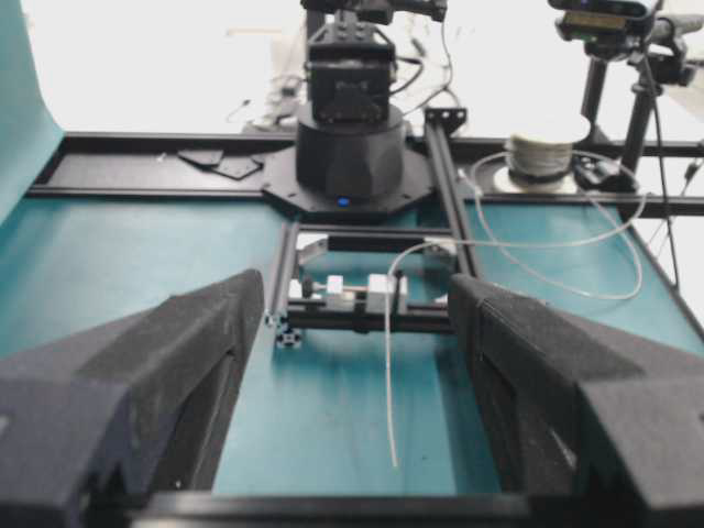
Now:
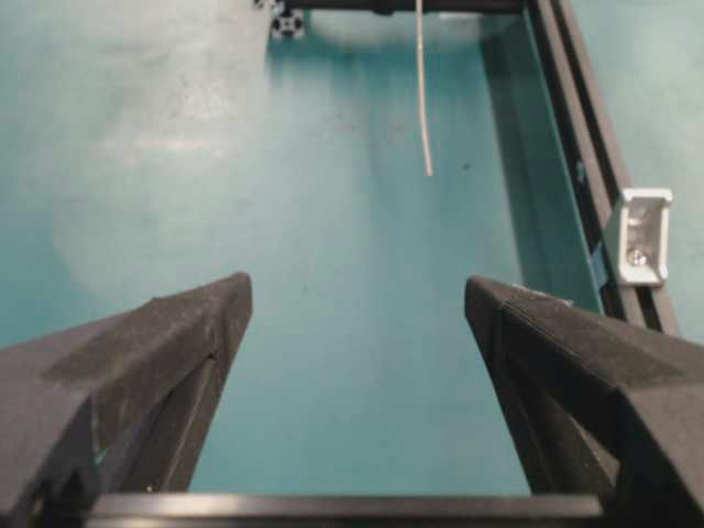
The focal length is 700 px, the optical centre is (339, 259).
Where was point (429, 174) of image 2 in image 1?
[395, 465]
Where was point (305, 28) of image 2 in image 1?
[302, 340]
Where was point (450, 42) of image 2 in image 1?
[412, 353]
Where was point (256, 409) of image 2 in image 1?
out of view
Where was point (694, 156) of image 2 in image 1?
hidden
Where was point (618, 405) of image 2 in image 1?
on the gripper
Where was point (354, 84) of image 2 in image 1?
[339, 386]
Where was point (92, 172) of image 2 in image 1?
hidden
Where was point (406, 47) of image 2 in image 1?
[379, 357]
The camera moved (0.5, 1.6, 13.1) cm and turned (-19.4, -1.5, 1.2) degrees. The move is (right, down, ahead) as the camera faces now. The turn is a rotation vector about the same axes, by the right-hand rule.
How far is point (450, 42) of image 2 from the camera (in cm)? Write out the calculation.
In image 1: (412, 353)
Lens distortion: small
Corrected for the turn = (412, 353) rotated by (19.4, 1.5, -1.2) degrees = (431, 112)
Shift in y = 112 - 42 = 70 px
Pixels from centre = 112 - 259 = -147 px
Depth = (focal length × move down - pixels from centre × move ahead) / shift = (700 × 1.6 - (-147) × 13.1) / 70 = (1120 - (-1925.7)) / 70 = 3045.7 / 70 = 43.5 cm
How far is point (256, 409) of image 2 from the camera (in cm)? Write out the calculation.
In image 1: out of view, so can't triangulate
Estimated depth ≈ 28.5 cm
